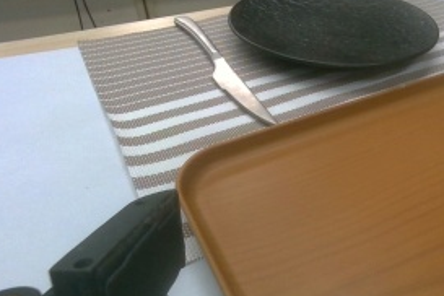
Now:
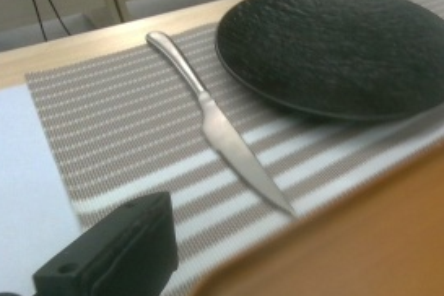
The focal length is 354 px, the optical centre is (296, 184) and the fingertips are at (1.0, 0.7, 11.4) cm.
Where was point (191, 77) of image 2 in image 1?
[207, 45]
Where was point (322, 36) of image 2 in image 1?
[318, 22]
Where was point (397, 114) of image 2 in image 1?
[374, 63]
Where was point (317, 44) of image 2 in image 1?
[314, 27]
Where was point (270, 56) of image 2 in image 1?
[273, 32]
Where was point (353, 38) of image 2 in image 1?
[345, 23]
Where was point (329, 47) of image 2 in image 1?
[323, 29]
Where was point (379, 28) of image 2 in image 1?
[367, 18]
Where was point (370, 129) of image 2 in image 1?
[352, 81]
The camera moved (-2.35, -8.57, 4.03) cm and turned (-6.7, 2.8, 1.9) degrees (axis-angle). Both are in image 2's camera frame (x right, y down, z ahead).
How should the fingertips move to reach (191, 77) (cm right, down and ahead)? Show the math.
In image 1: (207, 45)
Lens distortion: small
With the camera's turn undone = (207, 45) rotated by (6.7, -2.8, -1.9) degrees = (177, -4)
Disparity in y = -4 - 77 = -81 px
Pixels from centre = -4 - 184 = -188 px
Depth = (focal length * move down - pixels from centre * move ahead) / disparity = (354 * (-8.57) - (-188) * 4.03) / (-81) = (-3033.78 - (-757.64)) / (-81) = -2276.14 / (-81) = 28.1 cm
Right of the camera = (x - centre x) * depth / focal length = (191 - 296) * 28.1 / 354 = -8.3 cm
Down from the camera = (y - centre y) * depth / focal length = (77 - 184) * 28.1 / 354 = -8.5 cm
Offset = (right, down, depth) - fingertips = (-8.3, -8.5, 28.1) - (1.0, 0.7, 11.4) = (-9.3, -9.2, 16.7) cm
Between the fingers? no
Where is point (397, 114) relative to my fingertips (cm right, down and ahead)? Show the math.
In image 1: (374, 63)
Lens distortion: small
With the camera's turn undone = (374, 63) rotated by (6.7, -2.8, -1.9) degrees = (354, 14)
Disparity in y = 14 - 114 = -100 px
Pixels from centre = 14 - 184 = -170 px
Depth = (focal length * move down - pixels from centre * move ahead) / disparity = (354 * (-8.57) - (-170) * 4.03) / (-100) = (-3033.78 - (-685.1)) / (-100) = -2348.68 / (-100) = 23.5 cm
Right of the camera = (x - centre x) * depth / focal length = (397 - 296) * 23.5 / 354 = 6.7 cm
Down from the camera = (y - centre y) * depth / focal length = (114 - 184) * 23.5 / 354 = -4.6 cm
Offset = (right, down, depth) - fingertips = (6.7, -4.6, 23.5) - (1.0, 0.7, 11.4) = (5.7, -5.3, 12.1) cm
Between the fingers? no
